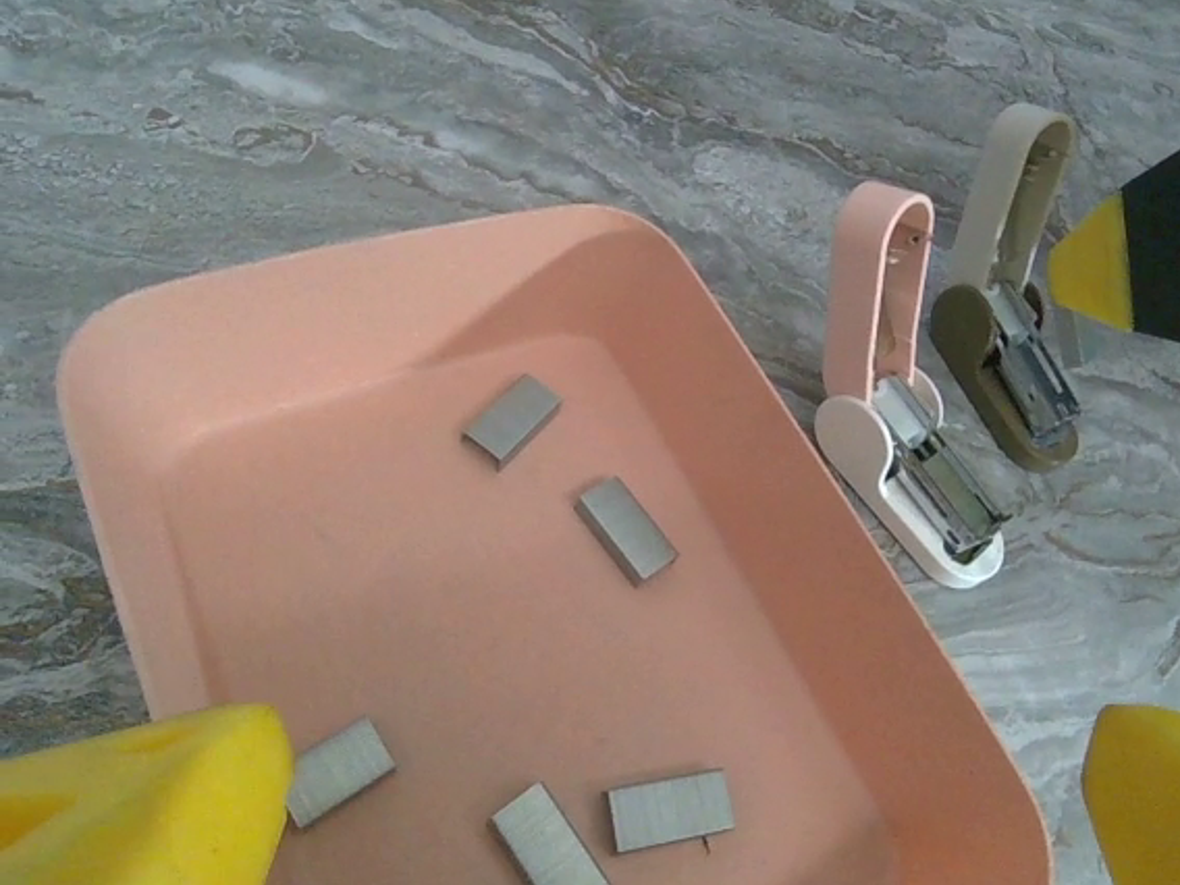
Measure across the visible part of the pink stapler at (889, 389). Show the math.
Real size ≈ 10.5 cm
Endpoints: (845, 202), (935, 578)
Size in pixels = √((935 − 845)² + (578 − 202)²) = 387 px
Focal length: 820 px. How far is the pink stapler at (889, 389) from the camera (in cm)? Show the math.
Distance from the camera = focal length × real size / size in pixels = 820 × 10.5 / 387 = 22.2 cm
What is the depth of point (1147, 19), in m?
0.473
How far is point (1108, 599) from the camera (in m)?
0.245
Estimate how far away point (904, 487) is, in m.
0.227
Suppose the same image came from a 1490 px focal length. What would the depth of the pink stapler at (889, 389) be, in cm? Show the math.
Distance from the camera = focal length × real size / size in pixels = 1490 × 10.5 / 387 = 40.4 cm
